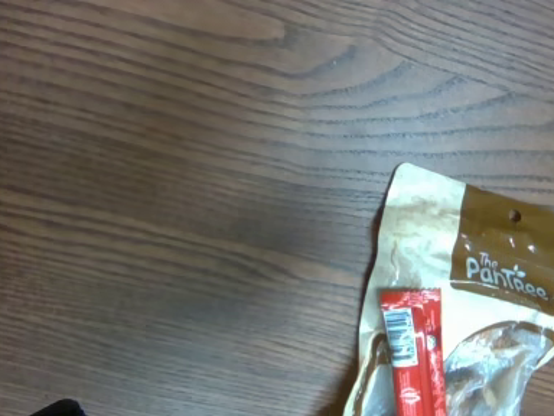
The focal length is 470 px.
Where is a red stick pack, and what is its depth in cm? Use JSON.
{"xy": [411, 309], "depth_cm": 26.1}
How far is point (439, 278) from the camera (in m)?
0.260
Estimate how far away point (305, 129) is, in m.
0.260
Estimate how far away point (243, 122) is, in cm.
25.6
